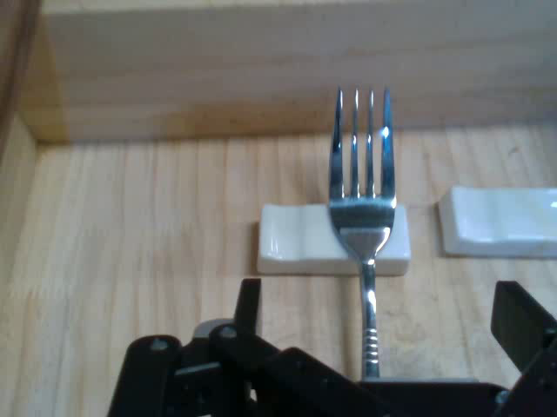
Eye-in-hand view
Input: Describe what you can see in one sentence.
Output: A shiny metal fork is propped on a white ceramic rest inside a light wooden tray, with another white rest to its right.
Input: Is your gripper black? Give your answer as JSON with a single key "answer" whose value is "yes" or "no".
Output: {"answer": "yes"}
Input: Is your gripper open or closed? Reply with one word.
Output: Open
Input: Range to the fork seen at (362, 214) (mm)? Number only.
Output: 255
